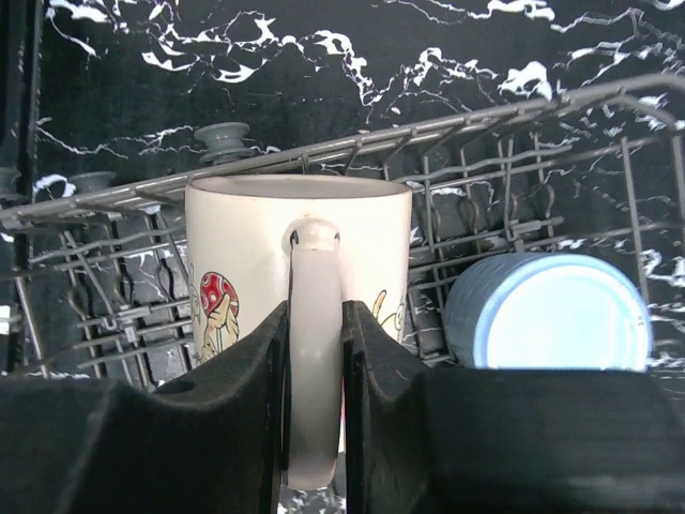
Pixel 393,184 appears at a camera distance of 194 millimeters.
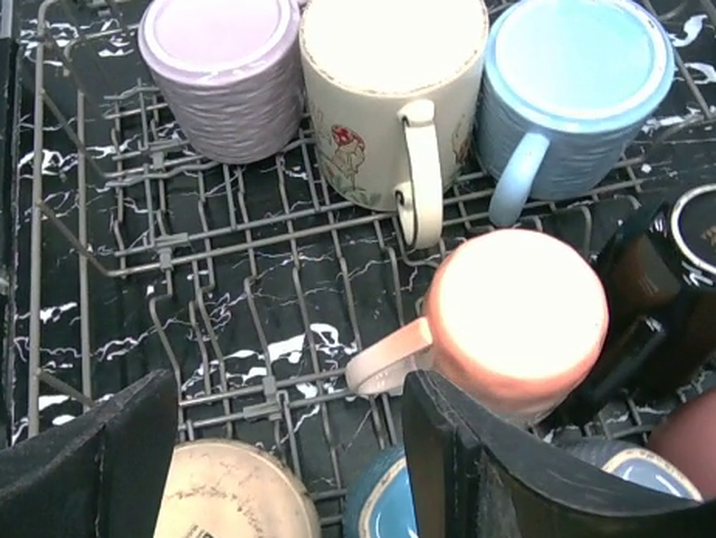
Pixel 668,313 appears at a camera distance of 276 millimeters.
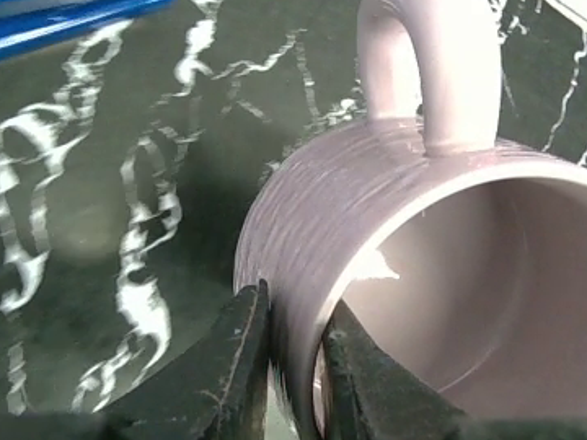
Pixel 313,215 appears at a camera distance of 144 millimeters.
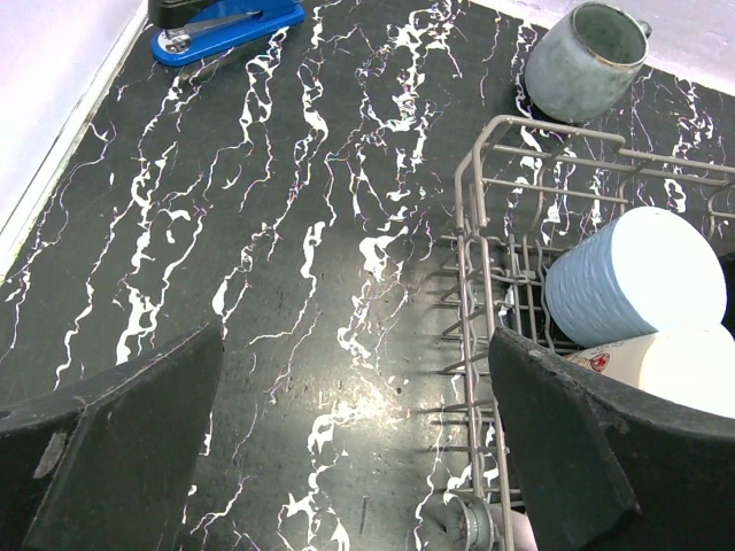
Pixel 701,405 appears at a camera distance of 253 millimeters.
